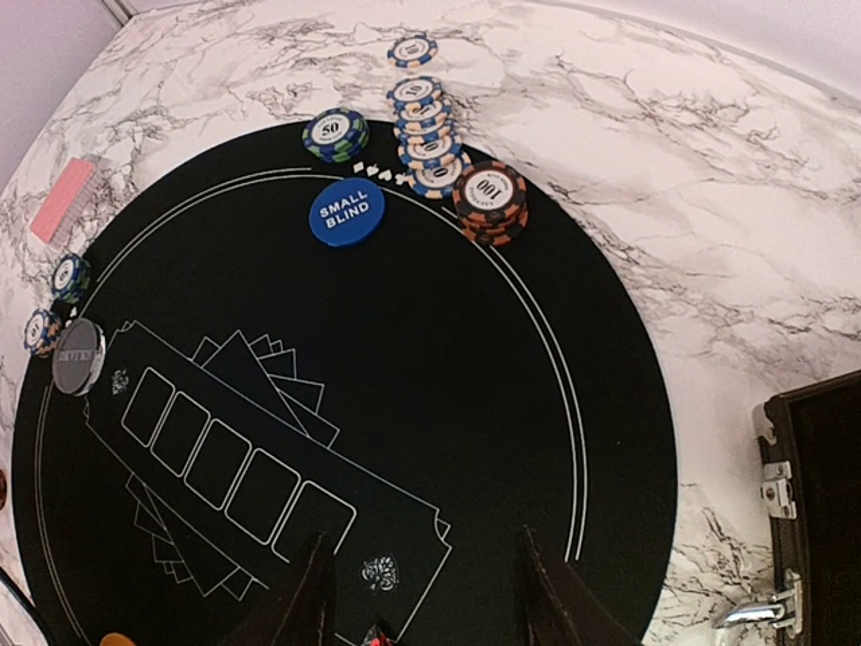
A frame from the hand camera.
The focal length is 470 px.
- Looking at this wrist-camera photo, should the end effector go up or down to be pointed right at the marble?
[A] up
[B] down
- [A]
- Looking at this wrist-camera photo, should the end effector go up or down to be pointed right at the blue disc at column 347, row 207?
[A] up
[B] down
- [A]
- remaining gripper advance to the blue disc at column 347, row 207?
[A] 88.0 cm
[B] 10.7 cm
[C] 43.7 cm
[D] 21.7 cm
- [D]
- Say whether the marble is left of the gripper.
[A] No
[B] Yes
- [A]
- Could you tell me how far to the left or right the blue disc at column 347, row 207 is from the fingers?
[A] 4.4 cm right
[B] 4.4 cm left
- [B]
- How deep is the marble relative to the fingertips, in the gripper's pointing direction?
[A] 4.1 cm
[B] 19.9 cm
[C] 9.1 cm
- [B]
